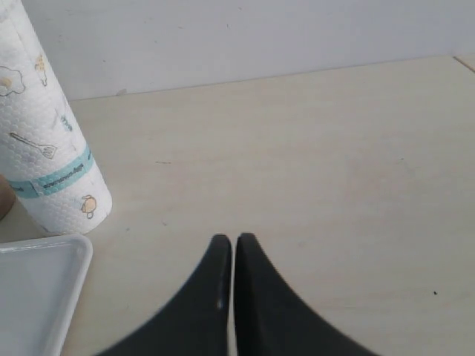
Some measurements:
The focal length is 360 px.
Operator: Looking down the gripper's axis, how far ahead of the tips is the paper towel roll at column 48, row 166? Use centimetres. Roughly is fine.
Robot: 22 cm
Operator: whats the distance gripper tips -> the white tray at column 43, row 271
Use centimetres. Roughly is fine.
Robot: 32 cm
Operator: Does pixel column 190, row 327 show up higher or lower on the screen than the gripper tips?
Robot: lower
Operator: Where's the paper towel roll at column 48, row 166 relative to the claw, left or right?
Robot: left
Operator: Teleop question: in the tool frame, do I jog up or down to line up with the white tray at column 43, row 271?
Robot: down
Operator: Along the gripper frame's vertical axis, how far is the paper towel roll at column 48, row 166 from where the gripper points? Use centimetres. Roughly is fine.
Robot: down: 5 cm
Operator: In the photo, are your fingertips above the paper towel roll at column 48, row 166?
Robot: no
